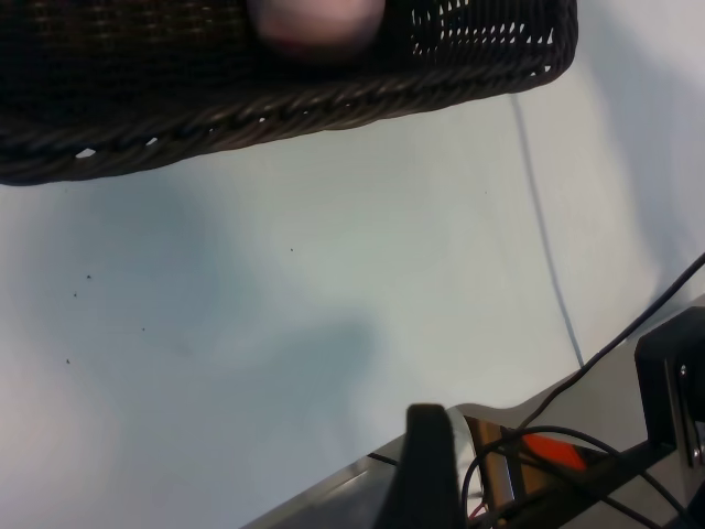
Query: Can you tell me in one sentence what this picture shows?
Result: A dark woven basket holding a rounded pinkish object sits on a white surface, with black cables and parts of some equipment at the lower right.
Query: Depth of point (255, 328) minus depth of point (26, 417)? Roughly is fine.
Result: Something like 5 centimetres.
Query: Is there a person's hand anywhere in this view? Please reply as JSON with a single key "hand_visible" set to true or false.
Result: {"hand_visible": false}
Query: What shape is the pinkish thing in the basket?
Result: Rounded, like a ball
